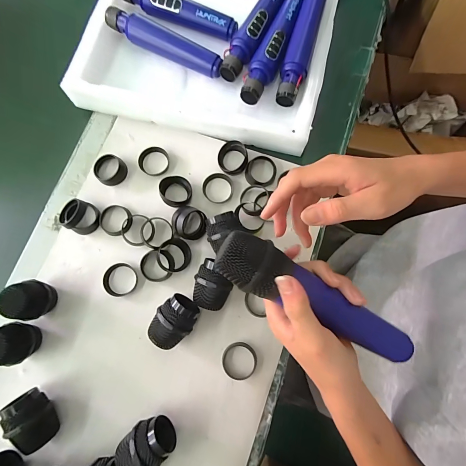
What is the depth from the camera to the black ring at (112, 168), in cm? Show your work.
Edges: (93, 170), (127, 170)
Actual span across the view ~ 5.0 cm
Apparent span = 127 - 93 = 34 px
Focal length ~ 280 px
Distance from the camera = focal length * actual span / apparent span = 280 * 5.0 / 34 = 41.2 cm
